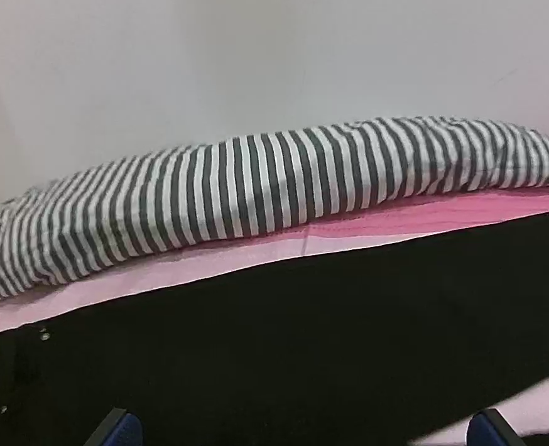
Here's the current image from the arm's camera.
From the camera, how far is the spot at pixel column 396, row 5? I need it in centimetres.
40.9 cm
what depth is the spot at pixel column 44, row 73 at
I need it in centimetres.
45.6 cm
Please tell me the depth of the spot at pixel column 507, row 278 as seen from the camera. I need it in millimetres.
295 mm
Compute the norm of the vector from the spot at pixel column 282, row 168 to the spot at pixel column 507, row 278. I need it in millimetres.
239 mm
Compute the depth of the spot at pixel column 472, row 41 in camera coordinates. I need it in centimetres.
41.9 cm
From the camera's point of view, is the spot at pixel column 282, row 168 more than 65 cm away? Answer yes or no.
no
